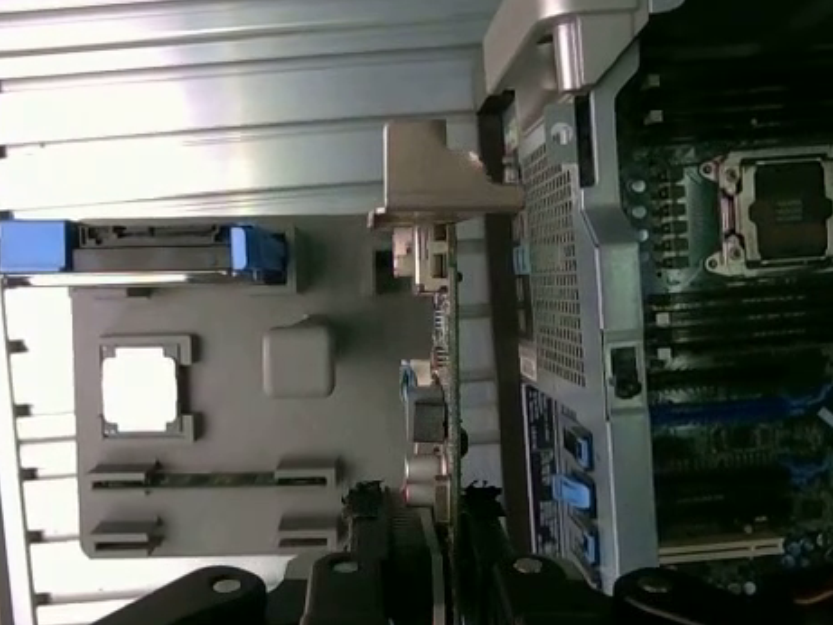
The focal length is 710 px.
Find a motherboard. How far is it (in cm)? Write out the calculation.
Location: (792, 186)
Edge pixels: (789, 56), (806, 567)
Size in the image = √((806 − 789)² + (567 − 56)²) = 511 px
True size ≈ 30.5 cm
Distance from the camera = focal length × true size / size in the image = 710 × 30.5 / 511 = 42.4 cm
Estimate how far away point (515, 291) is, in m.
0.424
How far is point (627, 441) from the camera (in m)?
0.274
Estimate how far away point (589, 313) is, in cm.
28.6
